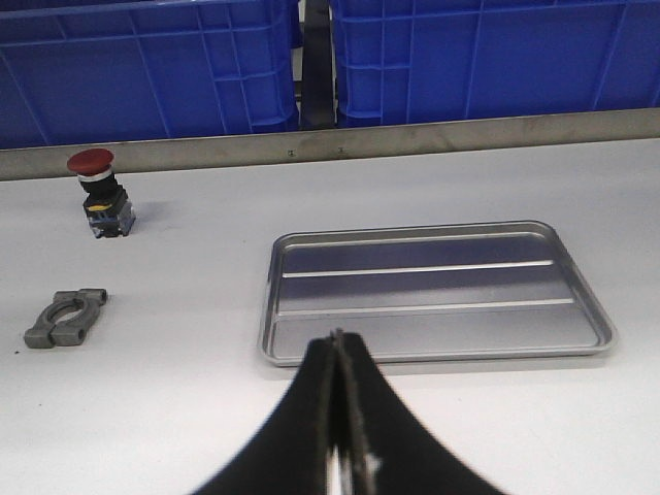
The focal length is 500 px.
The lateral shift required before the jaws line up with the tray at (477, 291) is 11 cm right.
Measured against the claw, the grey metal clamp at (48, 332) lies left.
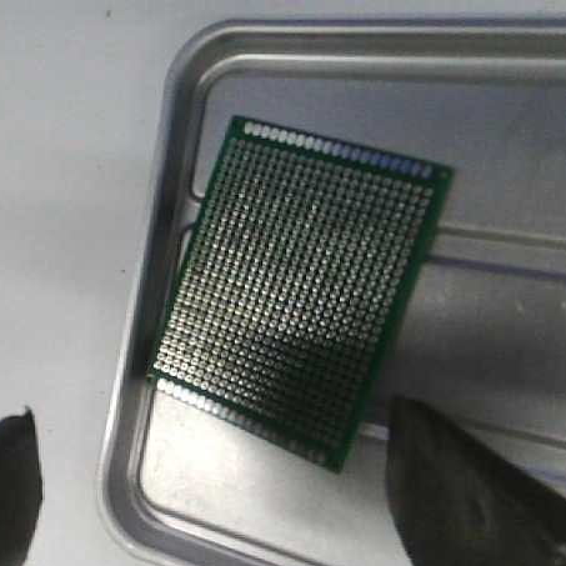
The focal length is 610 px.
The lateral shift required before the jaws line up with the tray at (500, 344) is 6 cm right.
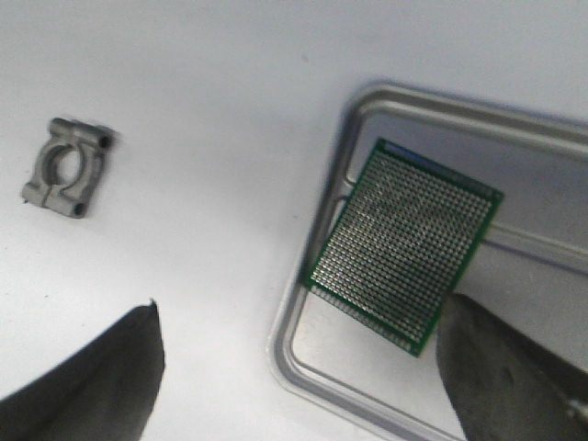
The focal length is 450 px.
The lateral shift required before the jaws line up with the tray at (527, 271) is 9 cm right.
